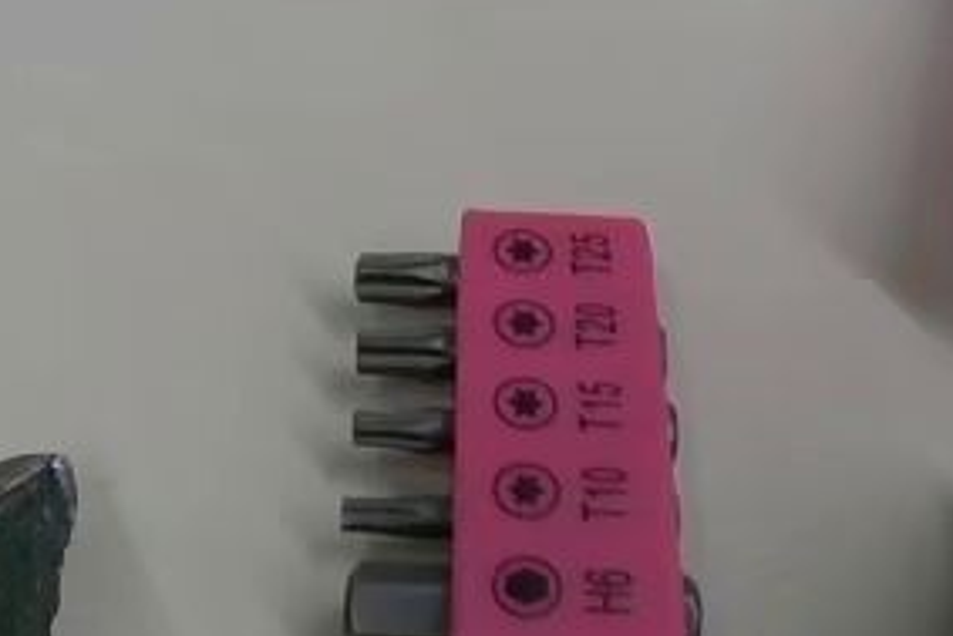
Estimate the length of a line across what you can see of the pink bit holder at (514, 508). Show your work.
Real size ≈ 2.5 cm
Opposite edges: (341, 508), (681, 508)
Apparent size = 681 - 341 = 340 px
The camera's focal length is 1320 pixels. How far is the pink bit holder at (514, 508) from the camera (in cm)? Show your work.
Distance from the camera = focal length · real size / apparent size = 1320 · 2.5 / 340 = 9.7 cm
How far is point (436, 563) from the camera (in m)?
0.097
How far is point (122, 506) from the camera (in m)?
0.101
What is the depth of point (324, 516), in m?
0.100
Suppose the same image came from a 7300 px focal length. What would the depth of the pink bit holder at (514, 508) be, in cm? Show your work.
Distance from the camera = focal length · real size / apparent size = 7300 · 2.5 / 340 = 53.7 cm
